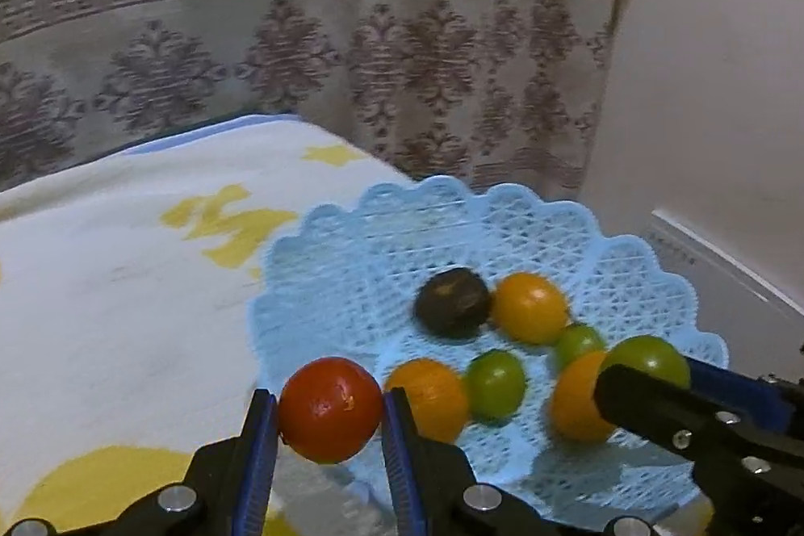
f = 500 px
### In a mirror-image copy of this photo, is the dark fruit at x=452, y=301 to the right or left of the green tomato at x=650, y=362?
right

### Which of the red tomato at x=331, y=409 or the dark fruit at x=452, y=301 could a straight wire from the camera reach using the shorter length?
the red tomato

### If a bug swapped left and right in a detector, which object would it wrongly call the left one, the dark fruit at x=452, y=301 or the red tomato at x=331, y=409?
the dark fruit

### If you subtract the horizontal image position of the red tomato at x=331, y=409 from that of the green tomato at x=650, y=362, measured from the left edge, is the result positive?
yes

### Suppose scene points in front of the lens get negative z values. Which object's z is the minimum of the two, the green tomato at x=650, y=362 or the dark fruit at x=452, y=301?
the dark fruit

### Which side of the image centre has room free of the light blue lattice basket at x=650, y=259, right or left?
left

